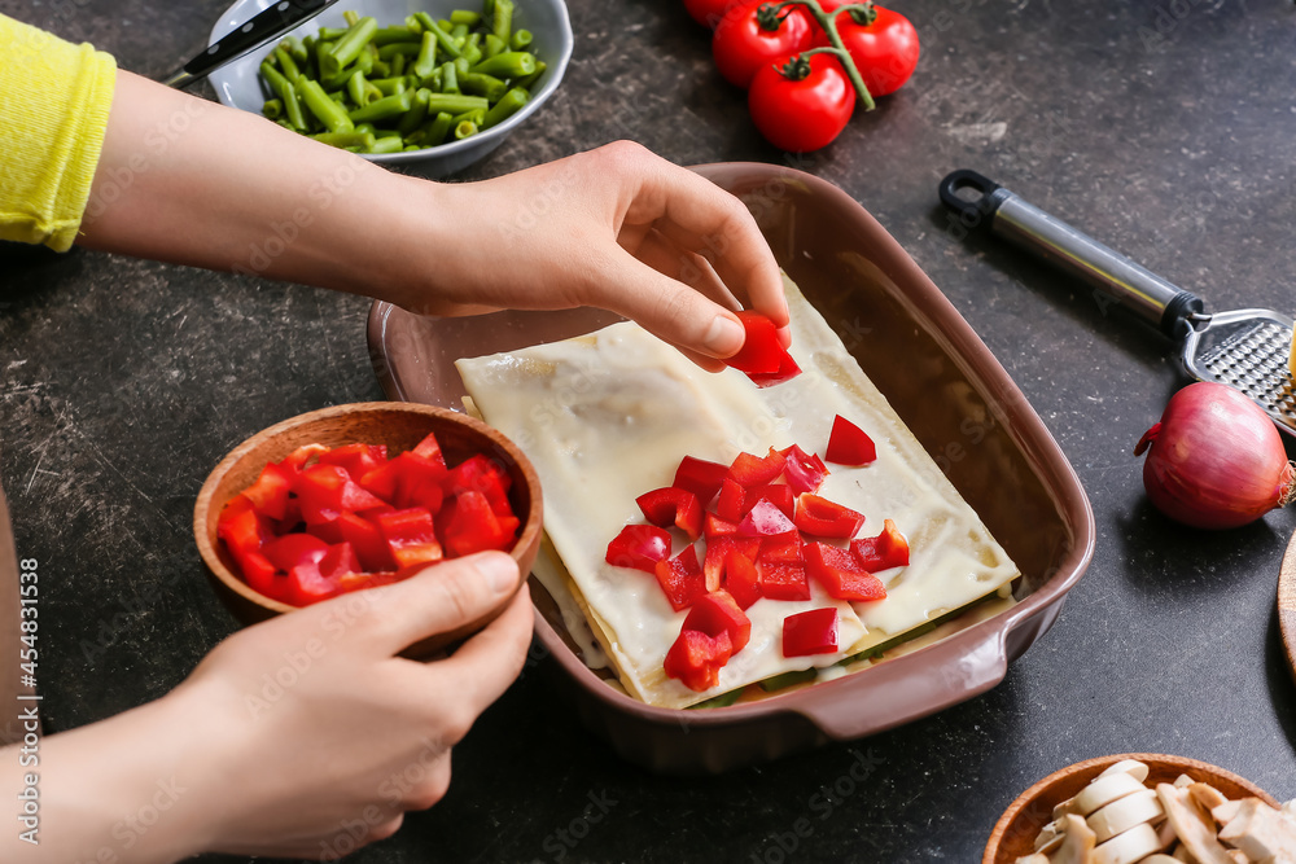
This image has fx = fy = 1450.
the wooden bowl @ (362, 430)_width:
11.2 cm
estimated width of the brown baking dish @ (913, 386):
22.2 cm
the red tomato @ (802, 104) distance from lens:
74.7 cm
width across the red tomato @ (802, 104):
5.0 cm
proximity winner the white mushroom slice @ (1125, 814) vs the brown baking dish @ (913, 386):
the white mushroom slice
